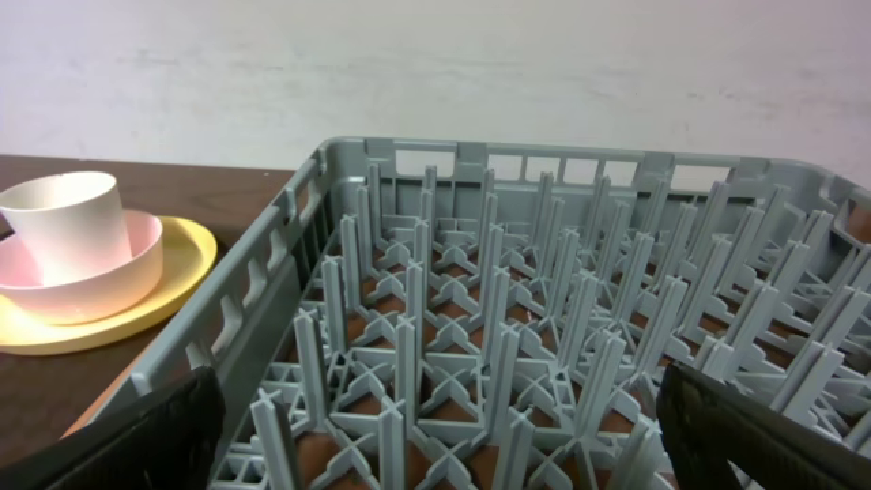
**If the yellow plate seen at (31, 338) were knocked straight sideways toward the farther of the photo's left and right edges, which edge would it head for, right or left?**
Right

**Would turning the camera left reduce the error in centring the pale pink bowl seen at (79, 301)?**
Yes

